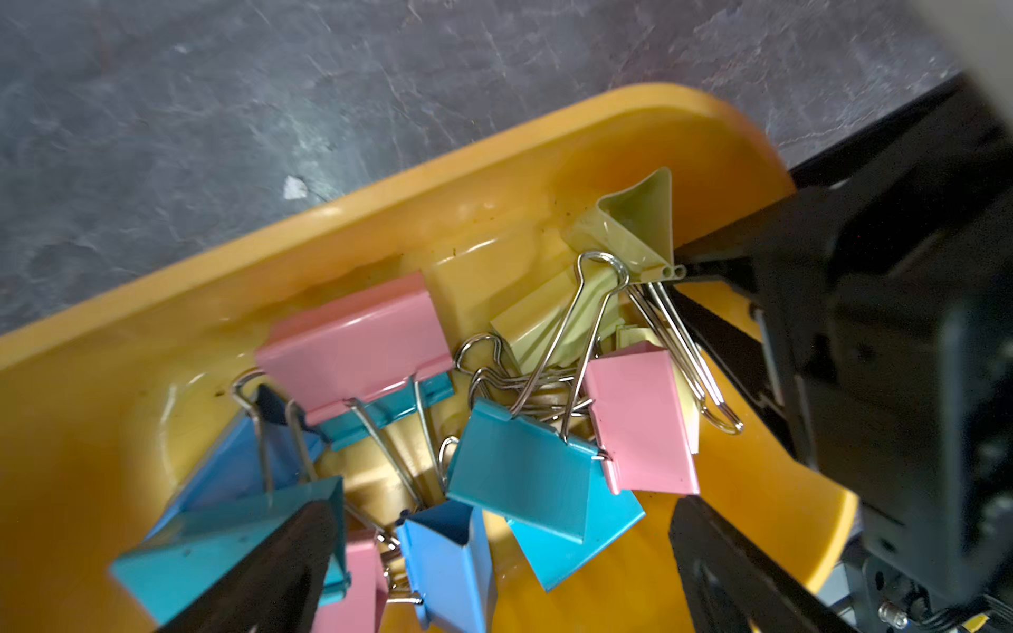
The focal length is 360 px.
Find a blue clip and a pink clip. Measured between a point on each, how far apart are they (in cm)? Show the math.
Blue clip: at (445, 542), depth ≈ 12.7 cm
Pink clip: at (346, 350), depth ≈ 10.4 cm
Offset in the image plane ≈ 7.1 cm
Depth offset = 12.7 − 10.4 = 2.3 cm
Straight-line distance = √(offset in the image plane² + depth offset²) = √(7.1² + 2.3²) = 7.5 cm
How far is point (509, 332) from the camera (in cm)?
13.4
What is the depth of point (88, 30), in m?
0.121
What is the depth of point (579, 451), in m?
0.135
